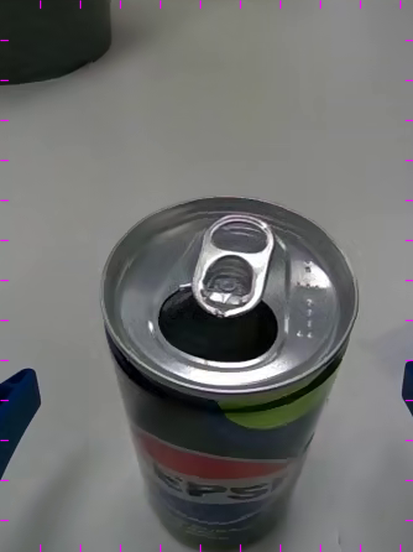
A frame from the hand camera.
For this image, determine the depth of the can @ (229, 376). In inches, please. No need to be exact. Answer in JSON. {"result_in": 3}
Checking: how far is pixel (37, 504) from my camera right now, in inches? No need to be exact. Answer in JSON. {"result_in": 7}
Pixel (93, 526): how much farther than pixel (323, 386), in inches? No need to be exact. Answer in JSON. {"result_in": 3}
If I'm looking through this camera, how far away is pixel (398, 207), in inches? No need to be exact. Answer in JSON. {"result_in": 11}
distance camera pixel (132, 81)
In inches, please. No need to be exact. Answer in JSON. {"result_in": 15}
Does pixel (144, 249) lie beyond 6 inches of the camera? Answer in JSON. {"result": false}
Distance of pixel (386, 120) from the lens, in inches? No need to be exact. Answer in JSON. {"result_in": 13}
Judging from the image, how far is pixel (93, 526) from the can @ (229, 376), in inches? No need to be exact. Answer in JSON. {"result_in": 4}
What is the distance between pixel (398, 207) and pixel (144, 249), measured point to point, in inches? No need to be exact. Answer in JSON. {"result_in": 8}
